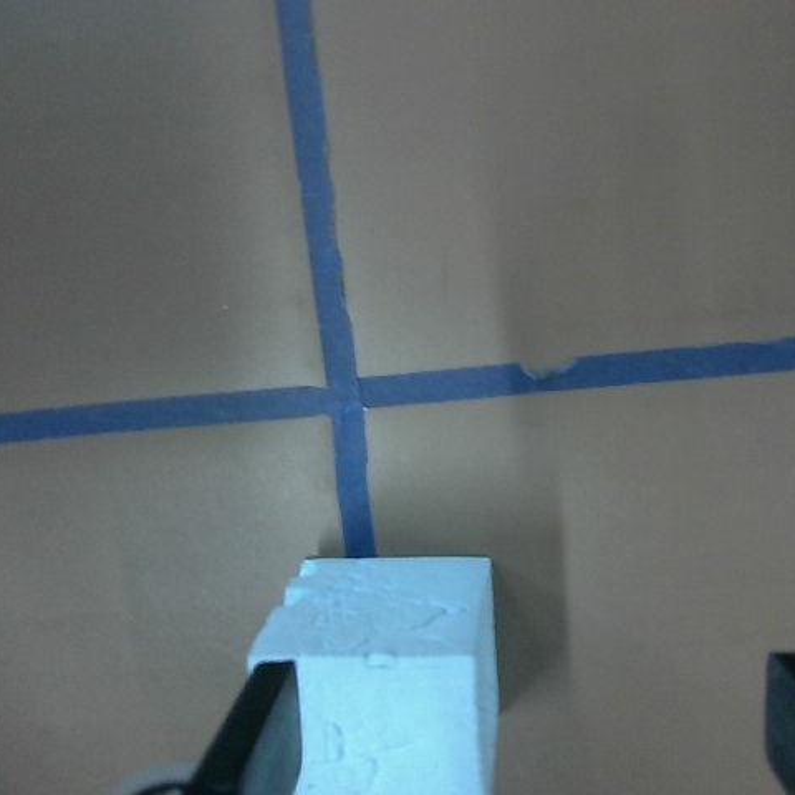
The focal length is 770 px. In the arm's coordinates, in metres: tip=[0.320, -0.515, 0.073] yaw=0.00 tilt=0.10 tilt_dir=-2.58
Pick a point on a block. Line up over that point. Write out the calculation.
Block: at (388, 636)
Going straight down, the gripper lands at: (530, 538)
Offset right in the picture ~ -0.036 m
Offset up in the picture ~ -0.010 m
Picture right, in the arm's axes = (cos(yaw), sin(yaw)) = (cos(0.00), sin(0.00)) = (1.000, 0.000)
Picture up, in the arm's axes = (-sin(yaw), cos(yaw)) = (0.000, 1.000)
Move = offset right * picture right + offset up * picture up = -0.036 * (1.000, 0.000) + (-0.010) * (0.000, 1.000) = (-0.036, -0.010) m
Goal = tip + move = (0.320, -0.515) + (-0.036, -0.010) = (0.284, -0.525) m
Distance to move = sqrt((-0.036)**2 + (-0.010)**2) = 0.037 m
Lined up before the move (within 0.02 m)? 0.037 >= 0.02, so no
